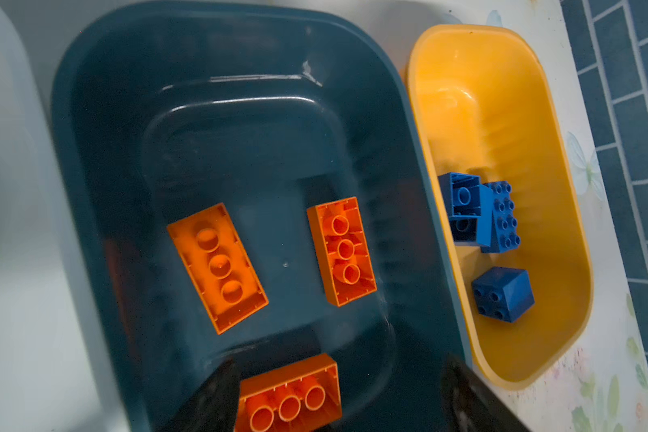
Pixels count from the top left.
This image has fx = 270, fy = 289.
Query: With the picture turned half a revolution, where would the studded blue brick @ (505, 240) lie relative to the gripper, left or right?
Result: left
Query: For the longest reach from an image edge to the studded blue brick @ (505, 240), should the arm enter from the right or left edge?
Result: left
